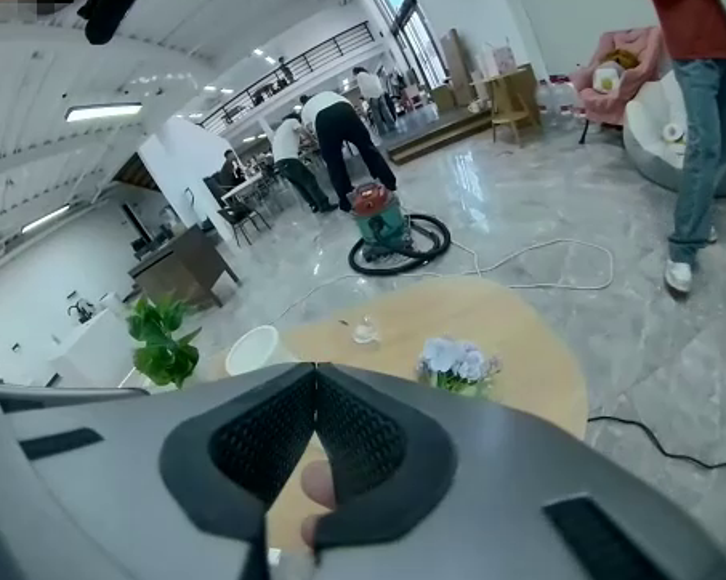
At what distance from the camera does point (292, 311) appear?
154.8 centimetres
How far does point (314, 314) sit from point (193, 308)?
174.6 centimetres
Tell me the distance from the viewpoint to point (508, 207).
141.6 centimetres
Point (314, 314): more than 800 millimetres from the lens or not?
yep
